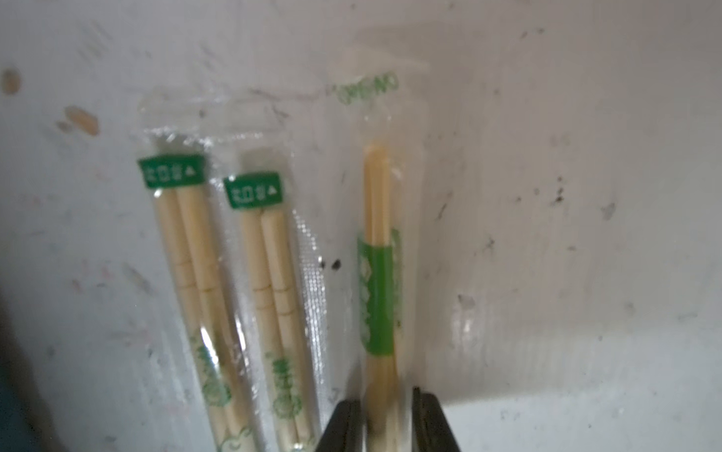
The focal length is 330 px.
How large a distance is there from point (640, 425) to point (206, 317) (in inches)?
5.29

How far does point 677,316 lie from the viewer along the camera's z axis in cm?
9.0

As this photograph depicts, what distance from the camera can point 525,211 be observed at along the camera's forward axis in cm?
8.1

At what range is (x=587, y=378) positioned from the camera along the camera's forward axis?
95mm

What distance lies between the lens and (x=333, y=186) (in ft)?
0.26

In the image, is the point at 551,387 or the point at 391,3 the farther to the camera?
the point at 551,387

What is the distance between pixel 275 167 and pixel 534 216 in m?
0.06

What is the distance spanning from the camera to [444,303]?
8.8 centimetres

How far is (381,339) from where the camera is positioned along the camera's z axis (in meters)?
0.09

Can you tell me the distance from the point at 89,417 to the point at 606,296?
0.14 metres

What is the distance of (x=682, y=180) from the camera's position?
0.08m

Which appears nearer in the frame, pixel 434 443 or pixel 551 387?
pixel 434 443

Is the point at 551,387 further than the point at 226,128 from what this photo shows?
Yes

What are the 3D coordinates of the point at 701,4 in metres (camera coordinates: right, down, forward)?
(0.075, -0.045, 0.069)

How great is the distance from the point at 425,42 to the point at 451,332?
0.223 ft

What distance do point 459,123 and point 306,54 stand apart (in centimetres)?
3.6

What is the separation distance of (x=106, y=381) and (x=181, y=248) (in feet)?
0.14

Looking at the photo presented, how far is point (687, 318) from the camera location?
90mm

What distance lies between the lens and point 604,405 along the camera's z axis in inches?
3.87

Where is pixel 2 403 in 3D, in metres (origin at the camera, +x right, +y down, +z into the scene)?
(-0.086, 0.040, 0.085)

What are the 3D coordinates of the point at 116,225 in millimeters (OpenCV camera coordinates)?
(-56, 0, 80)
